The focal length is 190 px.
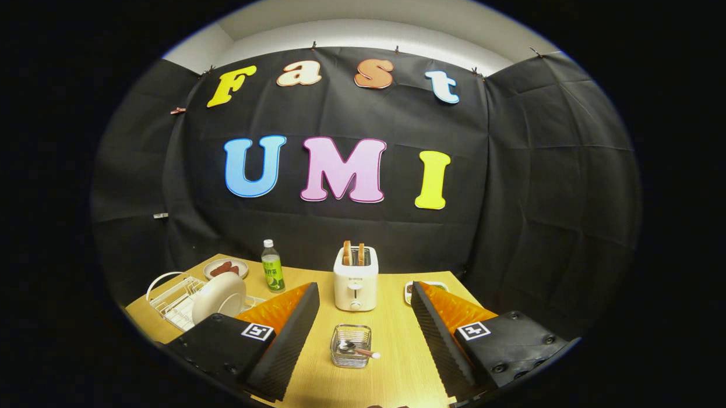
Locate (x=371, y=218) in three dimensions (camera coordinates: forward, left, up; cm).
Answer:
(81.6, -3.6, -7.2)

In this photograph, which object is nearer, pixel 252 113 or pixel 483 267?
pixel 252 113

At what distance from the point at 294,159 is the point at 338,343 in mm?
768

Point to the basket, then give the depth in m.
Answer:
[351, 345], 0.307 m

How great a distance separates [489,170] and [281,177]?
101.3 centimetres

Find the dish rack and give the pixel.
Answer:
(172, 298)

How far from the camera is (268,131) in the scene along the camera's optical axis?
742 mm

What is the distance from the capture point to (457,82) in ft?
2.58

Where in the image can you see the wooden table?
[399,365]

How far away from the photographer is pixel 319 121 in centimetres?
76.1

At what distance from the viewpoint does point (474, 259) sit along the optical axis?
2.916 ft

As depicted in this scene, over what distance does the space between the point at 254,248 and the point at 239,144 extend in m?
0.58

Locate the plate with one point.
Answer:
[219,297]

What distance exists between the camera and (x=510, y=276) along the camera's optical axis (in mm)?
633

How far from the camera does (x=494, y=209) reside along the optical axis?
80.2 cm

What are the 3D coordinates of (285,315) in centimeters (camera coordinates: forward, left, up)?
(8.7, 4.7, -7.5)

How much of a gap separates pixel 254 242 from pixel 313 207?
35.9cm

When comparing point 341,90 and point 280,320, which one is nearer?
point 280,320

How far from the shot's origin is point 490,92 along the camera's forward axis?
29.39 inches

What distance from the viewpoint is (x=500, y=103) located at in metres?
0.70

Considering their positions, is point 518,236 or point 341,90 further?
point 341,90
